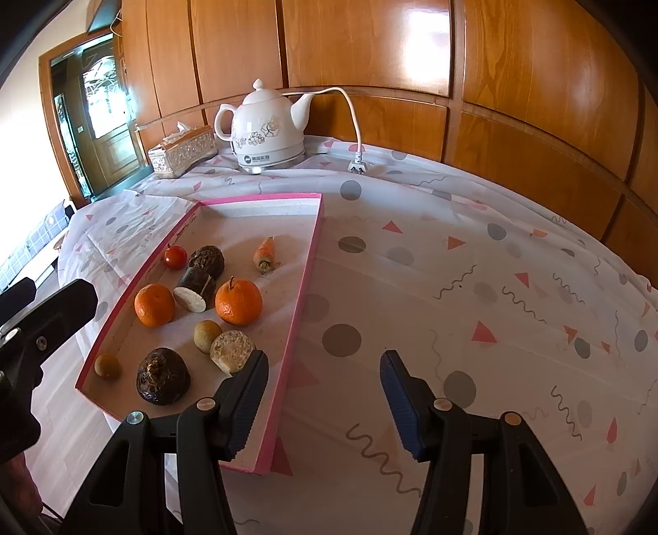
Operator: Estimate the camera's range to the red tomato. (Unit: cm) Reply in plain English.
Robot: Somewhere near 25.3 cm.
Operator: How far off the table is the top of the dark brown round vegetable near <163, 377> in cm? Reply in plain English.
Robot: It reaches 3.0 cm.
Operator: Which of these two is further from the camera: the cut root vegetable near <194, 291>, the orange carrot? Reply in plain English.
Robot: It would be the orange carrot.
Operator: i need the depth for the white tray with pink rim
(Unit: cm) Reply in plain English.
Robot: It's 27.4 cm away.
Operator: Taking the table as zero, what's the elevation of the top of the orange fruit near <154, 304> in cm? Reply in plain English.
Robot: Its top is 3.3 cm up.
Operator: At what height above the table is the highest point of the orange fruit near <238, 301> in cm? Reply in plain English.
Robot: It reaches 3.6 cm.
